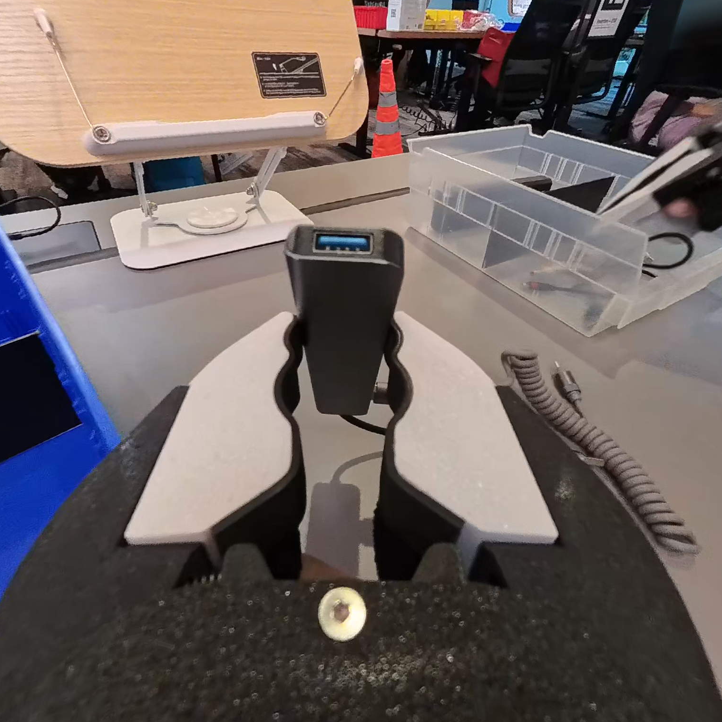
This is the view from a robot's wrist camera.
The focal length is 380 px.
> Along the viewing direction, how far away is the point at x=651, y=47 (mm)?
1543
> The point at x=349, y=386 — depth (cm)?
13.8
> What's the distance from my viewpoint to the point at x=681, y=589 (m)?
0.204
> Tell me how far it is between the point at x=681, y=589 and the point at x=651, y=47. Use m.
2.170
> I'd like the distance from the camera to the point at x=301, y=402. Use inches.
10.9
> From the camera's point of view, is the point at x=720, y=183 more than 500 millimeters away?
No.
